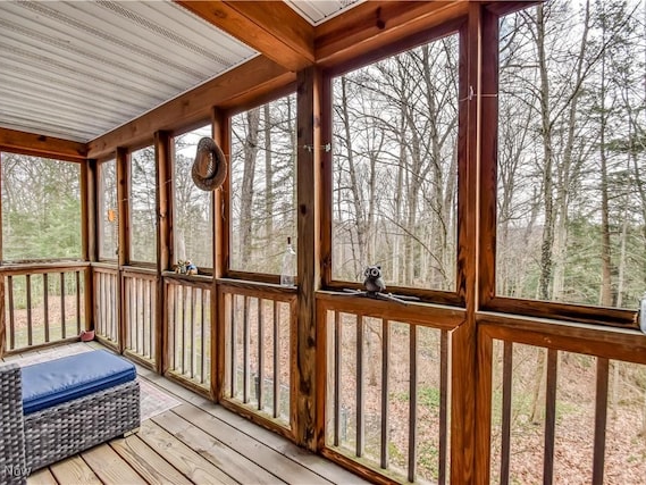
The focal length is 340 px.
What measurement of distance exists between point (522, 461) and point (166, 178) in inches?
131

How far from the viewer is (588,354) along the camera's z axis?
4.11 feet

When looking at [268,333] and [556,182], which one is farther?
[268,333]

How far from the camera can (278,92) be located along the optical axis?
2327 millimetres

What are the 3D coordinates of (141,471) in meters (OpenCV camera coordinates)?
(-1.01, 1.28, 1.93)

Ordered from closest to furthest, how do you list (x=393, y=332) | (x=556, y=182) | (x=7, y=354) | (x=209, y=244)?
(x=556, y=182) → (x=393, y=332) → (x=209, y=244) → (x=7, y=354)

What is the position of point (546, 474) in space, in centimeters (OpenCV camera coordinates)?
(94, 98, 142)

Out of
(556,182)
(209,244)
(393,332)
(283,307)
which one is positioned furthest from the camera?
(209,244)

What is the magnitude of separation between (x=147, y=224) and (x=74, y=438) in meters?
2.01

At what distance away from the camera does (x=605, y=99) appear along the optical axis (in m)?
1.28

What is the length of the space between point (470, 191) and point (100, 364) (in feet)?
8.22

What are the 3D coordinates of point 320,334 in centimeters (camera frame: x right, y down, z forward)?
(-1, 55, 204)

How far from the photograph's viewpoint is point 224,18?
5.00 feet

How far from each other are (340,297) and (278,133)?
1.22m

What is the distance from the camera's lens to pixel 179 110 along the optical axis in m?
2.89

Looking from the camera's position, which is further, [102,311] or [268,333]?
[102,311]

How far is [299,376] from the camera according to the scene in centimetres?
214

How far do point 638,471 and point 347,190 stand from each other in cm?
174

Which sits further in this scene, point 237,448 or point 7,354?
point 7,354

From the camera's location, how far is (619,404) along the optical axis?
130 centimetres

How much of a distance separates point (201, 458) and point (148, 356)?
1881 millimetres

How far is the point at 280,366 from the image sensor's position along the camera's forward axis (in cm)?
242

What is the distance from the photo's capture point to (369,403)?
83.5 inches
